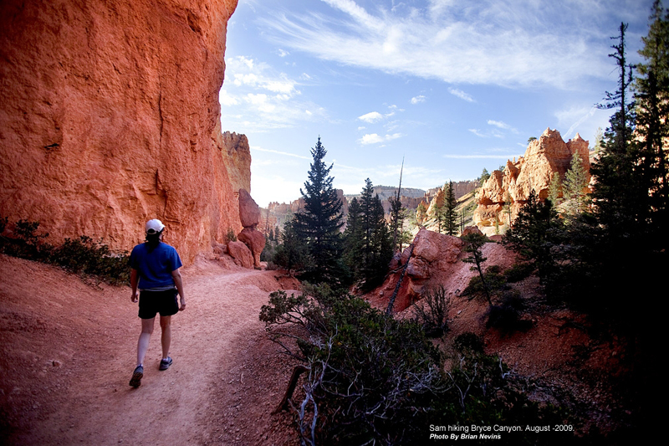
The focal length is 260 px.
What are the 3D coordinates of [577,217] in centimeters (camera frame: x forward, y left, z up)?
(648, -614, 15)

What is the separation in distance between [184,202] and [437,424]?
44.7 feet

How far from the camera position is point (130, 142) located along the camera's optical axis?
400 inches

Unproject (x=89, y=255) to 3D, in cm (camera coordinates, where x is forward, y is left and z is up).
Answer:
(760, 728, -97)

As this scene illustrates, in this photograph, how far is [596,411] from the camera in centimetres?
409

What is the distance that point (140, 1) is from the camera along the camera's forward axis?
10586mm

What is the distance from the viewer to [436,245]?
48.8 feet

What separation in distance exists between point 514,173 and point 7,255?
2606 inches

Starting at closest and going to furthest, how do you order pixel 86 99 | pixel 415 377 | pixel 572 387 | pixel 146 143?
pixel 415 377 < pixel 572 387 < pixel 86 99 < pixel 146 143

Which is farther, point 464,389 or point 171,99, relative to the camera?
point 171,99

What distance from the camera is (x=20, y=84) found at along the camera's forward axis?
24.7 feet

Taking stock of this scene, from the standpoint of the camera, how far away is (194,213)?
13633 mm

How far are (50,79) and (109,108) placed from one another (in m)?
1.61

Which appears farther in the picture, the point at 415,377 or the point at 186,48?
the point at 186,48

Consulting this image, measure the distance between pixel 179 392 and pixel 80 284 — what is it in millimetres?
5311

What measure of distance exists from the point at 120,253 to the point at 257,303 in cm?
530

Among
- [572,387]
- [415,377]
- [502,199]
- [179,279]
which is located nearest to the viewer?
[415,377]

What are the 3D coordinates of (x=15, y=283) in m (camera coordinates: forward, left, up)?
(5.05, 6.29, -1.19)

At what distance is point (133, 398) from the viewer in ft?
10.7

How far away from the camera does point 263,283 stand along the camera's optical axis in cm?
1312

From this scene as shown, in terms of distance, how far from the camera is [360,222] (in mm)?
29422

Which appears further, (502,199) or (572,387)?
(502,199)

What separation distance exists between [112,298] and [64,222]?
3.56 m
